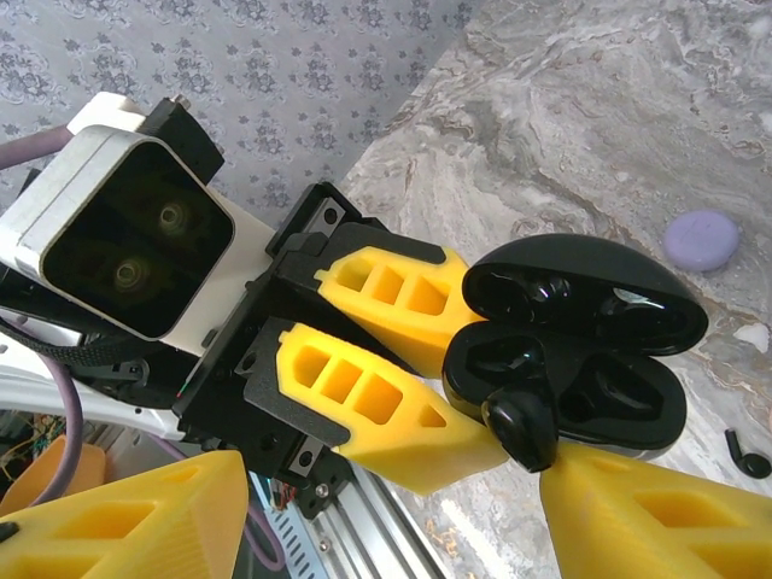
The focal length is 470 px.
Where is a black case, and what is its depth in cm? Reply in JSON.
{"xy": [580, 308], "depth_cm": 9.7}
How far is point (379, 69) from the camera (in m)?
0.702
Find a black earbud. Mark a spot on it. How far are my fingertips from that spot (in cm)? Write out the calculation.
Where the fingertips would meet: pixel (393, 467), depth ≈ 9.4 cm
Black earbud: pixel (519, 413), depth ≈ 8.2 cm
Forward = object depth − fingertip depth = 8.2 − 9.4 = -1.2 cm
Right of the fingertips ≈ 2.2 cm
Down from the fingertips ≈ -1.4 cm
Straight-line distance = √(forward² + right² + down²) = √((-1.2)² + 2.2² + (-1.4)²) = 2.9 cm
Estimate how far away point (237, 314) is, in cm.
14.9
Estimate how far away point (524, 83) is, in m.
0.556
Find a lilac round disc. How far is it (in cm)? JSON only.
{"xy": [701, 241], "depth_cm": 35.6}
